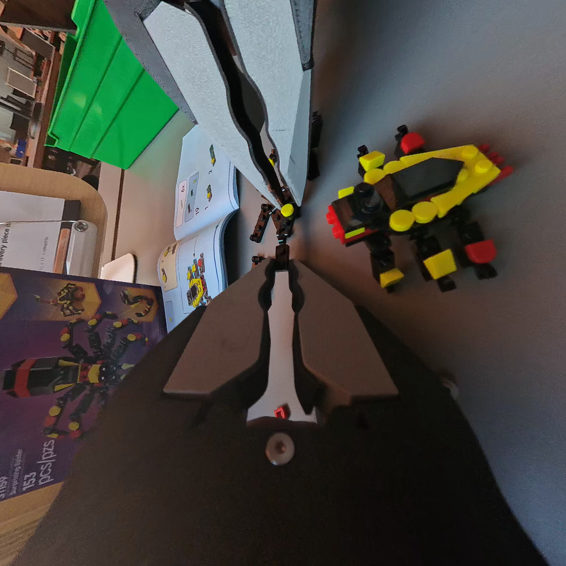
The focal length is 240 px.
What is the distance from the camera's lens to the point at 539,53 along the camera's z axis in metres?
0.09

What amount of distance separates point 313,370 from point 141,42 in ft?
0.51

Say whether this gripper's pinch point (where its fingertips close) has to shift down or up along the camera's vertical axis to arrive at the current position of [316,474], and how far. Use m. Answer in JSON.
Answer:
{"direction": "down", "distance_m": 0.052}

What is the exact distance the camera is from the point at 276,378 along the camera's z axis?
0.15 meters

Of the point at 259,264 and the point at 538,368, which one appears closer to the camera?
the point at 538,368

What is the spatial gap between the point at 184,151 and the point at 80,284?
185mm

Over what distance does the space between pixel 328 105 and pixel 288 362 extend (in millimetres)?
167

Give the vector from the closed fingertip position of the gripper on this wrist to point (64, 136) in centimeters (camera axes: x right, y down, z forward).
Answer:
(-30.7, -19.1, 18.2)

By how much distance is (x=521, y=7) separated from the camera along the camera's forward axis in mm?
98

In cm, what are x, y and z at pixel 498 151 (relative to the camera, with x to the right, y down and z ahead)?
(8.7, -5.3, 9.6)

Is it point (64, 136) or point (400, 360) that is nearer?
point (400, 360)

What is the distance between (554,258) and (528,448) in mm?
65

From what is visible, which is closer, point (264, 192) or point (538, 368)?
point (538, 368)

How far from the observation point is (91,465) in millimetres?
51

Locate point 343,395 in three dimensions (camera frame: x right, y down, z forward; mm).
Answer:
(16, 30, 64)

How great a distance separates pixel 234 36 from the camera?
0.10 metres

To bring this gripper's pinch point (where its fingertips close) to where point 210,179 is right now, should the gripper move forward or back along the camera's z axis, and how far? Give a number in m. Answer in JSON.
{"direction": "forward", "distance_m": 0.077}

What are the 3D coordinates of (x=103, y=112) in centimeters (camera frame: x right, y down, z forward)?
(-22.8, -21.6, 30.1)

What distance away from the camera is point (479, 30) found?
0.11 m

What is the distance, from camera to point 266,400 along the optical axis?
153 millimetres

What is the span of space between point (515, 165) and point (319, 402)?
11.5 centimetres

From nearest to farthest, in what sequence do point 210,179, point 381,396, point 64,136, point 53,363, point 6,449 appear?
point 381,396
point 6,449
point 53,363
point 210,179
point 64,136

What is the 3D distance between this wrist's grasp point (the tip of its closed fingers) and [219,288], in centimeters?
5.7

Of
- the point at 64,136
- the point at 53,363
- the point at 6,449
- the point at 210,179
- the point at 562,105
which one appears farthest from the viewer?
the point at 64,136

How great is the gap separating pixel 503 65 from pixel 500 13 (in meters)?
0.03

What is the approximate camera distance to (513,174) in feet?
0.30

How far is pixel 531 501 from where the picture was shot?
3.06 inches
